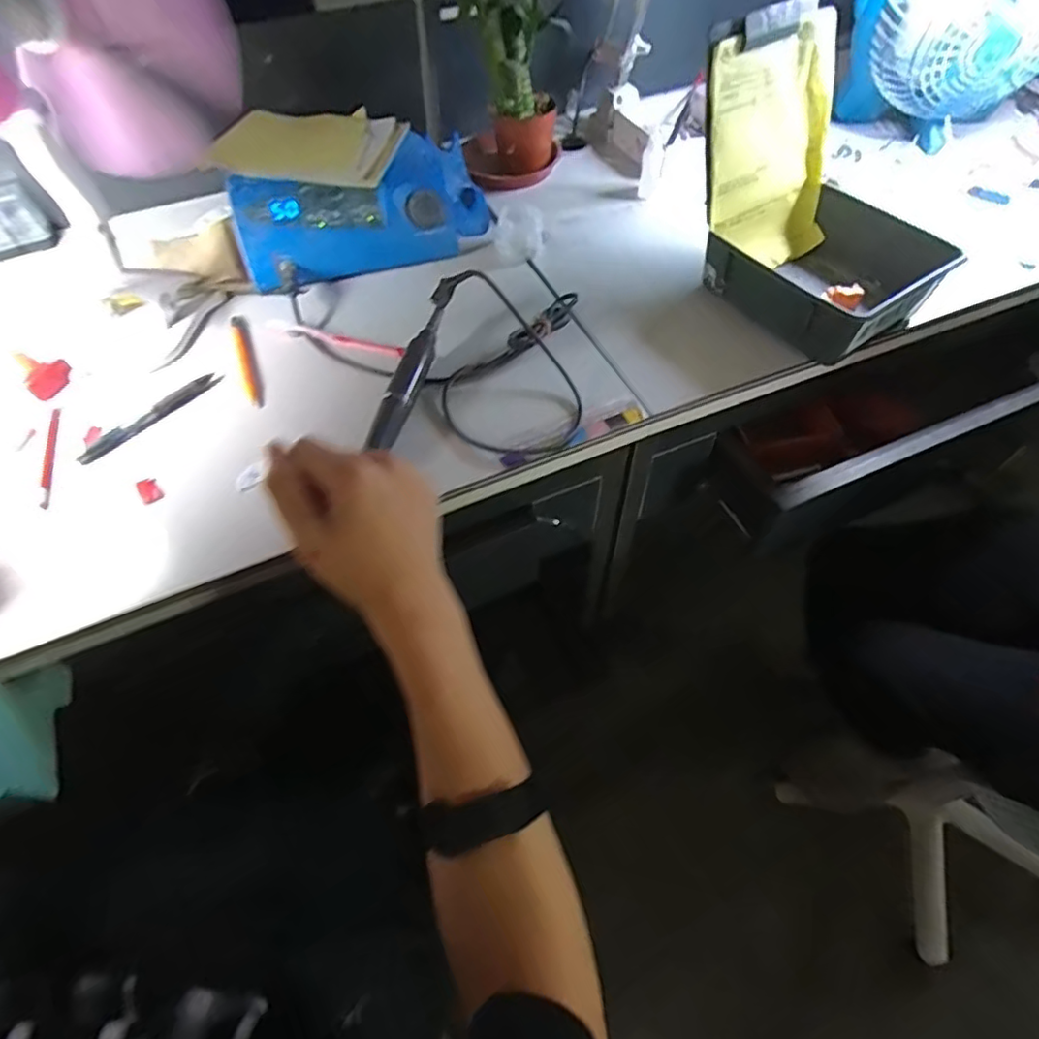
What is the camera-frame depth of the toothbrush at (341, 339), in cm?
54.6
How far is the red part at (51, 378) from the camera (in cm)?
53.2
